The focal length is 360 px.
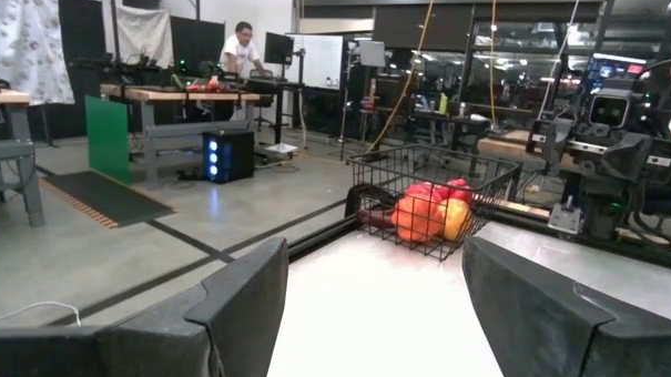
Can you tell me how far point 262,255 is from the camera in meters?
0.090

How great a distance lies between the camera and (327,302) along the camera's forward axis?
0.416 meters

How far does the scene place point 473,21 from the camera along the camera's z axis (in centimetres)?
419.5

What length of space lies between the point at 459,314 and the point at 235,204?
8.665 ft

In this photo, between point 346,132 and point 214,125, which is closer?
point 214,125

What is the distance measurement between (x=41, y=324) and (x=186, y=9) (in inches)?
158.76

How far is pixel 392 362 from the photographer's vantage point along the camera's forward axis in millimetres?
334

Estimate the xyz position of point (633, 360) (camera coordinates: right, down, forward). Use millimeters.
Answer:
(43, 25, 50)

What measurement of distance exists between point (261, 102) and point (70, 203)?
201.5 centimetres

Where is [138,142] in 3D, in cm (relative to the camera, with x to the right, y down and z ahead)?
(-172.8, -40.3, 317.4)

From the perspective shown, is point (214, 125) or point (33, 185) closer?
point (33, 185)

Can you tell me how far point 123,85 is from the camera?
2980 mm

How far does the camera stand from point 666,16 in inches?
134.52

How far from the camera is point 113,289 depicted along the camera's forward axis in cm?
170.8

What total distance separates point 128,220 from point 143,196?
0.456 metres

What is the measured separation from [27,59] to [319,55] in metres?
3.151

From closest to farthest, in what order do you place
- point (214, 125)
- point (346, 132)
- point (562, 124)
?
point (562, 124), point (214, 125), point (346, 132)

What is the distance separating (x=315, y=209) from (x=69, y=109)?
308.7 cm

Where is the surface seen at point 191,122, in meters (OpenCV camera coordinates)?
(-1.304, -0.598, 3.284)

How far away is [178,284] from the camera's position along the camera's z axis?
1786mm

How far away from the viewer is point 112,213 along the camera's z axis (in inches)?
98.81

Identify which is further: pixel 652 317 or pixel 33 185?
pixel 33 185

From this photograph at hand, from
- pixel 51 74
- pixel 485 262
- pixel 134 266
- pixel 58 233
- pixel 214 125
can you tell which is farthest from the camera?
pixel 51 74
